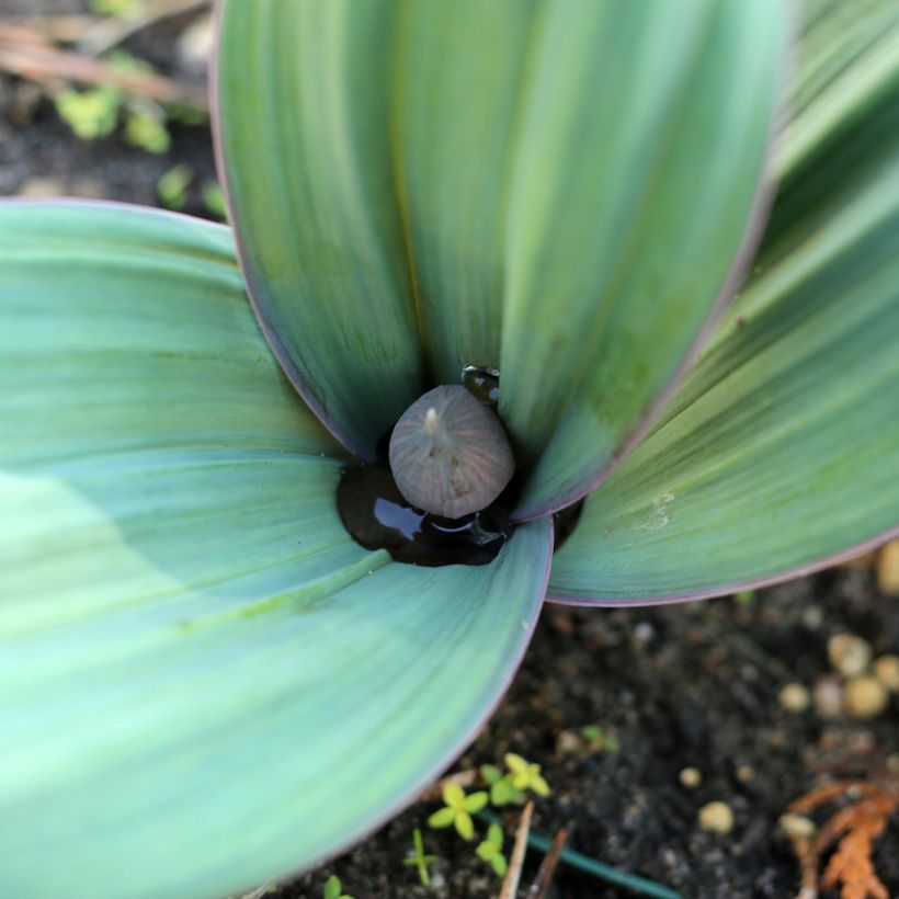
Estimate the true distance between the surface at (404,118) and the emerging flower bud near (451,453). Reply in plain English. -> Somewhere around 55 mm.
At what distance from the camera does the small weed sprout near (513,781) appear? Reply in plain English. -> The depth is 327 mm.
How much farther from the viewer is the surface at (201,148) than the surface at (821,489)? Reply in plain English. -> The gap is 189 mm.
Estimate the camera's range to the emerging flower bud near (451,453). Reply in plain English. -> That's 272 mm.
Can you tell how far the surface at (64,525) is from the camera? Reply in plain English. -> Estimated at 261 mm.
